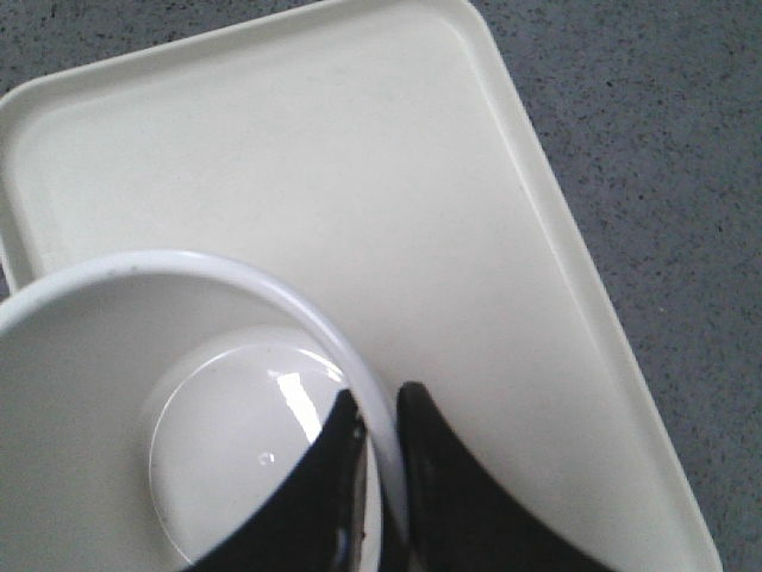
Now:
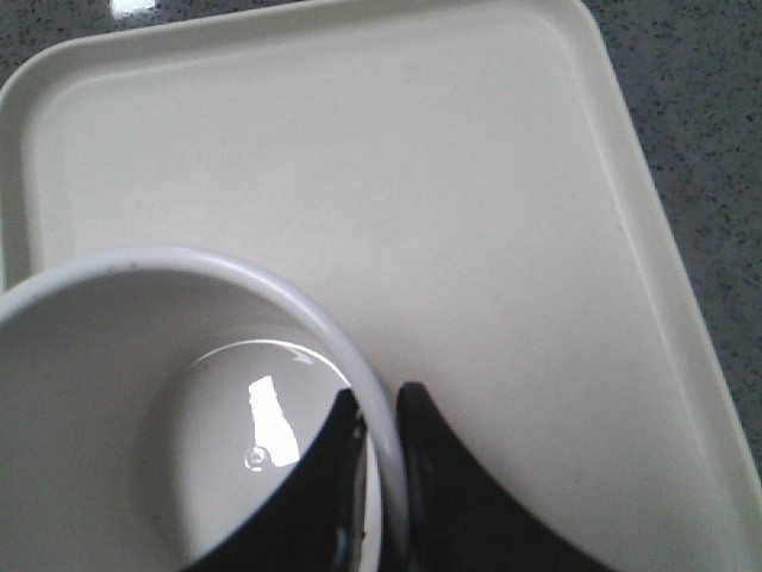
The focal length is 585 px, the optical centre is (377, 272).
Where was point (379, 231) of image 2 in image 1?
[333, 215]
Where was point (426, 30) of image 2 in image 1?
[346, 36]
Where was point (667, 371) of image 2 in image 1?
[567, 293]
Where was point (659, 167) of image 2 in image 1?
[545, 133]
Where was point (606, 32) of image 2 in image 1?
[492, 23]
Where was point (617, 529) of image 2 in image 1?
[544, 415]
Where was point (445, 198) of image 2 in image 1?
[383, 180]
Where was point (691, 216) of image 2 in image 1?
[573, 170]
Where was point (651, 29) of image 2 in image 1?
[527, 16]
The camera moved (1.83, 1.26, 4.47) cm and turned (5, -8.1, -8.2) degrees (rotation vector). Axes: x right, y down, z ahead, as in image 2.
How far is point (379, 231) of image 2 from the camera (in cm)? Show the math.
In image 1: (333, 215)
Lens distortion: small
Corrected for the turn = (333, 215) rotated by (-5, 8.1, 8.2) degrees = (421, 266)
Parallax in x = 421 - 379 = 42 px
Pixels from centre = 421 - 377 = 44 px
Depth = (focal length * move right - pixels from centre * move ahead) / parallax = (585 * 1.83 - 44 * 4.47) / 42 = (1070.55 - 196.68) / 42 = 873.87 / 42 = 20.8 cm
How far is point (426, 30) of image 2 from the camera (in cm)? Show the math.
In image 1: (346, 36)
Lens distortion: small
Corrected for the turn = (346, 36) rotated by (-5, 8.1, 8.2) degrees = (458, 96)
Parallax in y = 96 - 30 = 66 px
Pixels from centre = 96 - 272 = -176 px
Depth = (focal length * move down - pixels from centre * move ahead) / parallax = (585 * 1.26 - (-176) * 4.47) / 66 = (737.1 - (-786.72)) / 66 = 1523.82 / 66 = 23.1 cm
